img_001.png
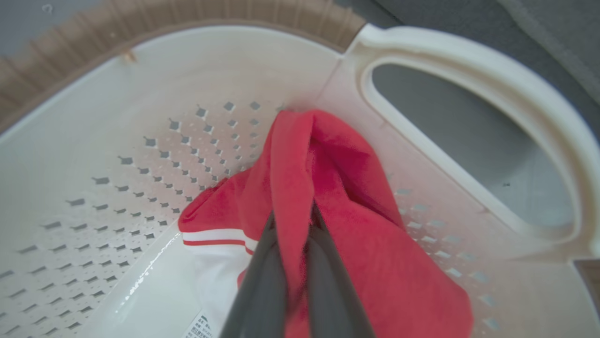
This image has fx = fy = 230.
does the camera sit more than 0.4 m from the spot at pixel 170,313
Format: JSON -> {"value": false}
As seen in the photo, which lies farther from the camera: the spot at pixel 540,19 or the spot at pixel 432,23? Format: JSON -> {"value": "spot at pixel 432,23"}
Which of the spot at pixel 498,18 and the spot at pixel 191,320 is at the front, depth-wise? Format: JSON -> {"value": "spot at pixel 498,18"}
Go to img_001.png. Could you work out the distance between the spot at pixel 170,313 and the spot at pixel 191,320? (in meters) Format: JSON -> {"value_m": 0.019}
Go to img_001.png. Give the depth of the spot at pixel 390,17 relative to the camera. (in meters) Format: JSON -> {"value_m": 0.194}
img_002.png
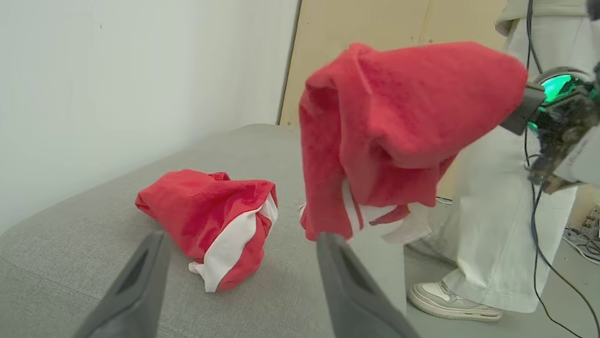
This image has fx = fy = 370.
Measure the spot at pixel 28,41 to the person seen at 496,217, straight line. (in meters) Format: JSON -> {"value_m": 0.991}
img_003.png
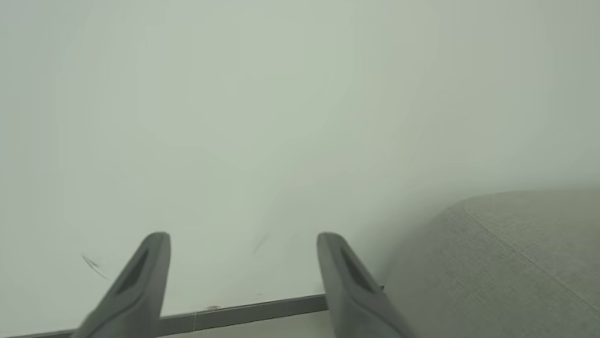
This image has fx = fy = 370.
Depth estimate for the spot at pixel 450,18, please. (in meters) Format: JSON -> {"value_m": 0.527}
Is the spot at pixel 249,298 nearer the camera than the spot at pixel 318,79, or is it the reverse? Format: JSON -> {"value": "spot at pixel 318,79"}
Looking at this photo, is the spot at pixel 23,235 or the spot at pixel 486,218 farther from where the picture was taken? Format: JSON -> {"value": "spot at pixel 486,218"}
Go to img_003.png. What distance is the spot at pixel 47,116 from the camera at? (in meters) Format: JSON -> {"value_m": 0.372}
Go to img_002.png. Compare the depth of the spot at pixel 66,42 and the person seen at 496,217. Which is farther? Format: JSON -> {"value": "person seen at 496,217"}
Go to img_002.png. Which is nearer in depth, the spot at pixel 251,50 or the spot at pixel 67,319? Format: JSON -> {"value": "spot at pixel 67,319"}
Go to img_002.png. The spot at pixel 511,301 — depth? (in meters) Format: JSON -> {"value_m": 0.980}
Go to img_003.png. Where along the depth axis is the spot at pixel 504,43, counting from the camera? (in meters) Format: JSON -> {"value_m": 0.588}
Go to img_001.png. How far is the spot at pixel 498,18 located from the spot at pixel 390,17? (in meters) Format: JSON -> {"value_m": 0.081}
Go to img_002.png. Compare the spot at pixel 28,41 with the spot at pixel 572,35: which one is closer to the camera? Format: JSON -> {"value": "spot at pixel 28,41"}
